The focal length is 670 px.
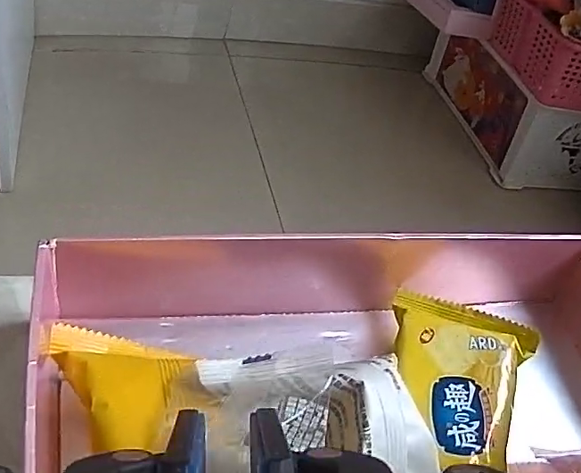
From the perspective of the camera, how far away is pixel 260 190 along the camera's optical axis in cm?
85.3

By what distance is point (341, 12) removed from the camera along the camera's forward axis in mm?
1135

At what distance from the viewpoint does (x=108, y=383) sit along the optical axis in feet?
0.659

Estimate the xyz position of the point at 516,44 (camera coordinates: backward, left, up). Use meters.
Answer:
(-0.906, -0.333, 0.281)

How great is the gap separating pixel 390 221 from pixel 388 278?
0.594 meters

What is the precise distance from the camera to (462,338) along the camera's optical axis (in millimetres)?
260

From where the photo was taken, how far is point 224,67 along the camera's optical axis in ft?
3.466

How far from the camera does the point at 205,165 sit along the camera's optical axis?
865mm

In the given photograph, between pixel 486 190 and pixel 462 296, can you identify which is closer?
pixel 462 296

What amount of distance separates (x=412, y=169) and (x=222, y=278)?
0.748 m

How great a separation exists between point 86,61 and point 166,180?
1.027 ft

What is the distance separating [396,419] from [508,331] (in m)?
0.097

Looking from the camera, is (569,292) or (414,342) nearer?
(414,342)

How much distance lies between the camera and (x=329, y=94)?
1.064 meters

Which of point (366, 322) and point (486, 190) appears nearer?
point (366, 322)

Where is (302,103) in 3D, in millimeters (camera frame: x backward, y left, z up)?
(-1026, -20, 208)

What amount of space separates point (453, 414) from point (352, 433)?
2.56 inches

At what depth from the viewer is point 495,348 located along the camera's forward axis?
0.257 meters

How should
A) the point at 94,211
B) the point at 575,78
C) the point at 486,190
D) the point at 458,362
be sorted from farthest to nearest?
the point at 486,190 > the point at 575,78 > the point at 94,211 > the point at 458,362

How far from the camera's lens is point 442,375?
0.808 ft

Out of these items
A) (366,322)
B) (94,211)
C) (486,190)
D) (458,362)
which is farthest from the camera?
(486,190)

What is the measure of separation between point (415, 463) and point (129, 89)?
868mm

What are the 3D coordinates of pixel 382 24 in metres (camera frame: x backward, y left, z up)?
(-1.166, -0.173, 0.386)
